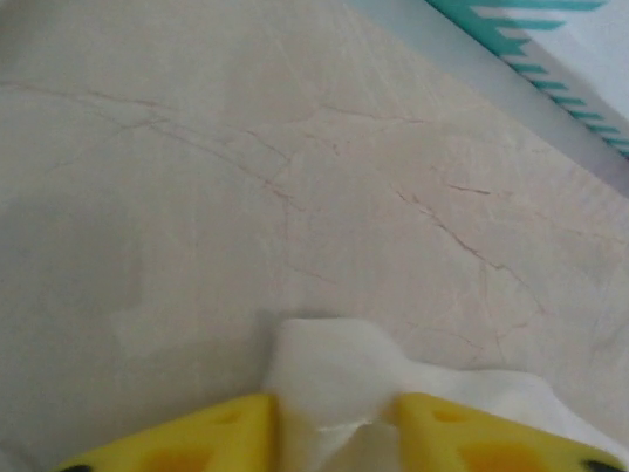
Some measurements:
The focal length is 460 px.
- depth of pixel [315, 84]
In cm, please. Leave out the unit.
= 10.3
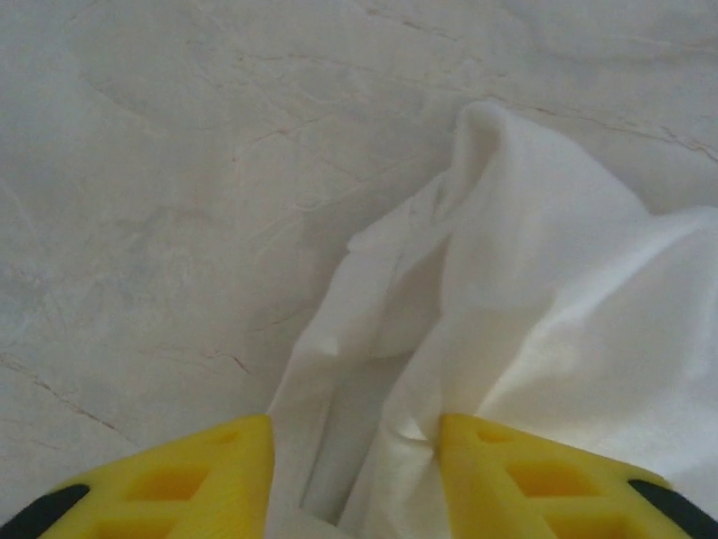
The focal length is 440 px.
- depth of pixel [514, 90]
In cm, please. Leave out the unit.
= 11.2
